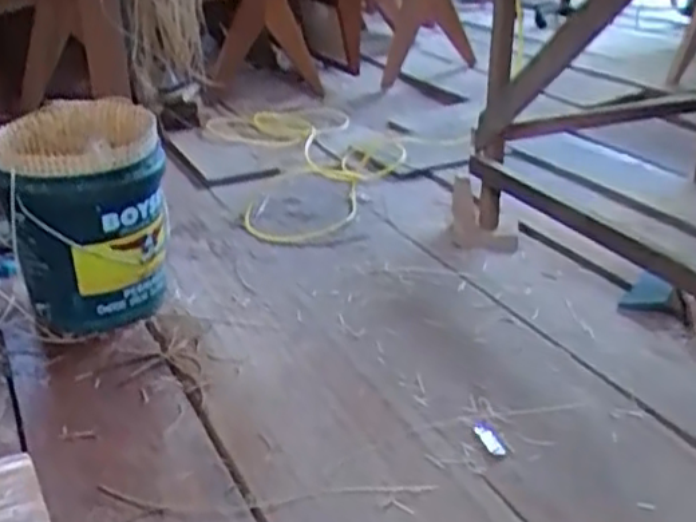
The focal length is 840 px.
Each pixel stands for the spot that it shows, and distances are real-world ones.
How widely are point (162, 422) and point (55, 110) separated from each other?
673 mm

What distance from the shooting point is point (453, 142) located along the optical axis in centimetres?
200.6

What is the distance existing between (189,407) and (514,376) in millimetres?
557

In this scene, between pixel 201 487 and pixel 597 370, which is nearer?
pixel 201 487

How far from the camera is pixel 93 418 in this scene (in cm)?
139.1

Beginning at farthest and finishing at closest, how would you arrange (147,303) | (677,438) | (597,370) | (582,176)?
1. (582,176)
2. (147,303)
3. (597,370)
4. (677,438)

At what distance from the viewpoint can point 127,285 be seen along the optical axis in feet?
5.178

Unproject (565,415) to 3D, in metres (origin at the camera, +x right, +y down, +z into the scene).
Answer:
(0.350, 0.249, 1.342)

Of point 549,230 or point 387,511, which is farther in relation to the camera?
point 549,230

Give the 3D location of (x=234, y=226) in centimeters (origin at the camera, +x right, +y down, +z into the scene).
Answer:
(-27.0, -8.2, 201.9)

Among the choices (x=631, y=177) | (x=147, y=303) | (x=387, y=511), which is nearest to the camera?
(x=387, y=511)

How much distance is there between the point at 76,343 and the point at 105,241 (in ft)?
0.678

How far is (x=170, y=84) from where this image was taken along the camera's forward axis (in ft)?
8.721

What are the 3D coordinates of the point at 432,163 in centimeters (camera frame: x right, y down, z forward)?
(21.6, -24.7, 213.4)

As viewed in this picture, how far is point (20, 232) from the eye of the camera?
59.02 inches

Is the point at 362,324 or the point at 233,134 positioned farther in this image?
the point at 233,134

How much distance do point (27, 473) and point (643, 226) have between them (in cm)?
155.1

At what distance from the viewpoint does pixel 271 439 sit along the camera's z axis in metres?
1.314

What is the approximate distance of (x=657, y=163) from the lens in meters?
2.406

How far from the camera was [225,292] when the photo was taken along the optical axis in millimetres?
1737

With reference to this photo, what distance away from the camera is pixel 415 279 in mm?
1762

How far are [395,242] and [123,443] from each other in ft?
2.651

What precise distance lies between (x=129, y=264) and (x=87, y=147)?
232 millimetres
